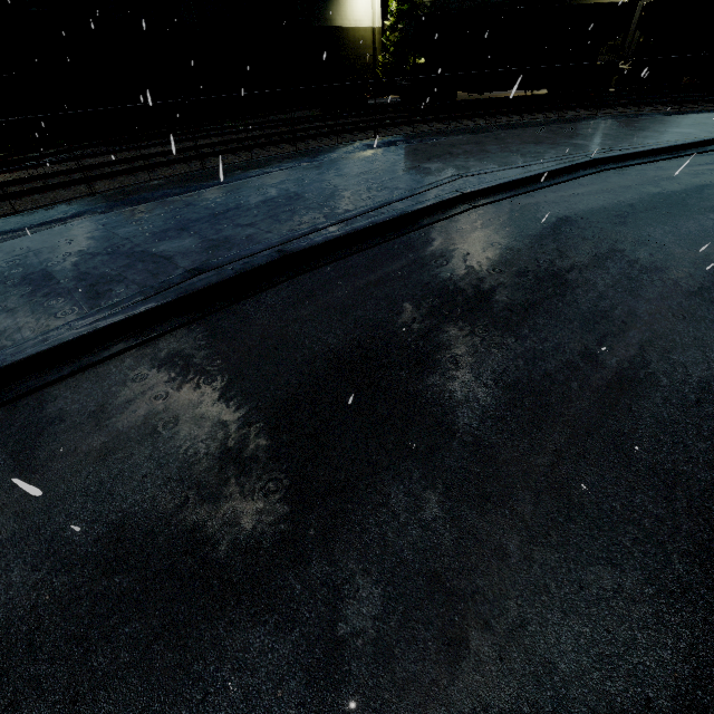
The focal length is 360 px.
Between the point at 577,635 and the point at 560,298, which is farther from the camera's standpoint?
the point at 560,298

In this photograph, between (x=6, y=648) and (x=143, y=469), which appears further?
(x=143, y=469)

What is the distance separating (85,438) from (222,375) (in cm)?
153

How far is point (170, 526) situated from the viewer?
305cm

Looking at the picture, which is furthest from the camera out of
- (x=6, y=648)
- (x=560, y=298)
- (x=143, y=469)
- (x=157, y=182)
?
(x=157, y=182)

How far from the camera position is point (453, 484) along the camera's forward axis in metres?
3.19

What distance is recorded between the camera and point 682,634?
2311 mm

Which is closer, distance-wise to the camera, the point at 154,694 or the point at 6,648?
the point at 154,694

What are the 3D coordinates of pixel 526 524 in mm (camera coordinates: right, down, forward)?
(1369, 1360, 2893)

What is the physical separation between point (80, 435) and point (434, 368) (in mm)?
4039

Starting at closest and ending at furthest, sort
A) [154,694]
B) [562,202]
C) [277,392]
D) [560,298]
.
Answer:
[154,694] < [277,392] < [560,298] < [562,202]

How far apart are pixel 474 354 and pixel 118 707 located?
4371 millimetres

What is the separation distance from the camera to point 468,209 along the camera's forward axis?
8578 millimetres

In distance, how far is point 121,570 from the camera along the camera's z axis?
2.79 metres

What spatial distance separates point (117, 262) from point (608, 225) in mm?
9830

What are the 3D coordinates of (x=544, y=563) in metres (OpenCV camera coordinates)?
(1.40, 1.55, 2.67)

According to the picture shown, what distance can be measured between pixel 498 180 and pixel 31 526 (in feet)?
36.4

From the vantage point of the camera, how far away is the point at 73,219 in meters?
9.44

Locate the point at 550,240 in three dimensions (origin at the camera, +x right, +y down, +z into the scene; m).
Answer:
(3.83, -2.31, 7.06)

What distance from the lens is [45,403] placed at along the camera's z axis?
4.29 metres

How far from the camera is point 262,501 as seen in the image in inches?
125

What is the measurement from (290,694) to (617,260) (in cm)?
746

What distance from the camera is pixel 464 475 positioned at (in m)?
3.25
